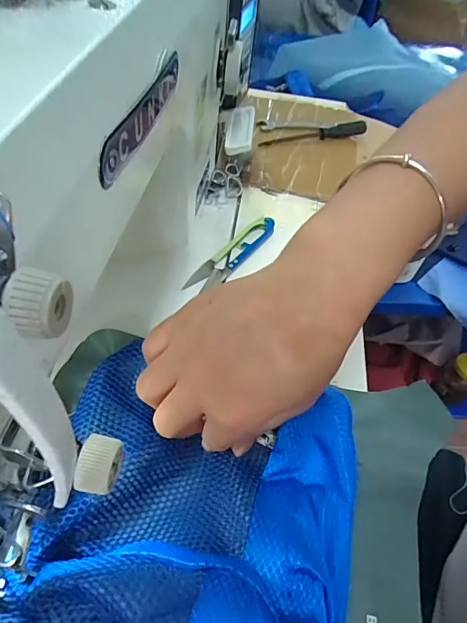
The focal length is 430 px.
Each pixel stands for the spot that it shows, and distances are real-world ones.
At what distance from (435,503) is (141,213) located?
16.14 inches

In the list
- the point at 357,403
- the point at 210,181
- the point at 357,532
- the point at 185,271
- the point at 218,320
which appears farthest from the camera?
the point at 210,181

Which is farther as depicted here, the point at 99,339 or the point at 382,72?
the point at 382,72

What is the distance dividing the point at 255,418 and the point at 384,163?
150 mm

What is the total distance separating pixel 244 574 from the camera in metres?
0.198

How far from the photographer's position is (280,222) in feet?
1.458

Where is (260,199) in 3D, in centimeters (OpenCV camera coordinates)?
(2.9, -12.1, 46.5)

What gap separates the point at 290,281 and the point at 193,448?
127 mm

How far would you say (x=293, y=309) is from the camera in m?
0.205

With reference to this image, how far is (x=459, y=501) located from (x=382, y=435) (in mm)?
227

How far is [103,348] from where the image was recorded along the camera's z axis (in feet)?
1.052

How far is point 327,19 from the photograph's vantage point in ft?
4.477

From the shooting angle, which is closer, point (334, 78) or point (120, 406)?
point (120, 406)

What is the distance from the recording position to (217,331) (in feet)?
0.705

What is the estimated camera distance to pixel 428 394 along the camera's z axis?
1.043 ft

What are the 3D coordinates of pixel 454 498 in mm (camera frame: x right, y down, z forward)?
(232, 195, 452)

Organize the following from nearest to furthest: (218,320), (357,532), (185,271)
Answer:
(218,320)
(357,532)
(185,271)

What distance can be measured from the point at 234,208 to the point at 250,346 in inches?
10.77

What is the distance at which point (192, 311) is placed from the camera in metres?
0.230

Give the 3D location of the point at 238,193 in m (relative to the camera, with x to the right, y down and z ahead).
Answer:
(0.005, -0.126, 0.461)

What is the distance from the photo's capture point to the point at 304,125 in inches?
21.33

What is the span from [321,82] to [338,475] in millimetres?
1117

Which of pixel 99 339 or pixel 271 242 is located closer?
pixel 99 339
